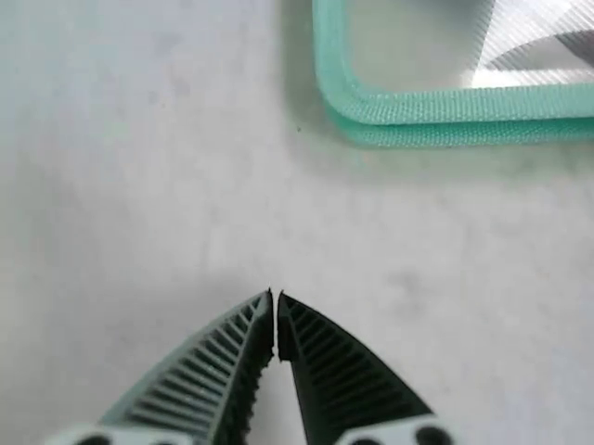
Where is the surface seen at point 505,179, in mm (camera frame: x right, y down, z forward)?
(89, -19, 182)

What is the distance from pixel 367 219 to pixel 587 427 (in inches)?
4.57

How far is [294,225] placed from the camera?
0.616 feet

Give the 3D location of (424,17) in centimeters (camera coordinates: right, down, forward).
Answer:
(5.8, -9.4, 19.3)

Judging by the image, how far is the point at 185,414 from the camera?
86mm

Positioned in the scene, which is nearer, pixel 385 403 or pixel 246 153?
pixel 385 403

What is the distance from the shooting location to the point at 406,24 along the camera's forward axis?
19.4 cm

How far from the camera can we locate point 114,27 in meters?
0.219

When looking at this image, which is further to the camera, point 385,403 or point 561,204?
point 561,204

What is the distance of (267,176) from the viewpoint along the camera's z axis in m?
0.194

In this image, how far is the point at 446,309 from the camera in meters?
0.174

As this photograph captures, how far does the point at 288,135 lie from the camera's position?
0.196m

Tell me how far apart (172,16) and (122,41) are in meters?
0.029

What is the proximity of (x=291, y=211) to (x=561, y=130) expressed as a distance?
4.63 inches

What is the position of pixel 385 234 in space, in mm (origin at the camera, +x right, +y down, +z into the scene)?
(38, 5, 183)

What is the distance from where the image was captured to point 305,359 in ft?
0.339

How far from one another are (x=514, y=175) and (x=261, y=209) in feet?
0.366

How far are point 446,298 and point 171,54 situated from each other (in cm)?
17.5

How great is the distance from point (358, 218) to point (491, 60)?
9.0 cm

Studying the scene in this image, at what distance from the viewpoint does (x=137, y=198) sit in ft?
0.650
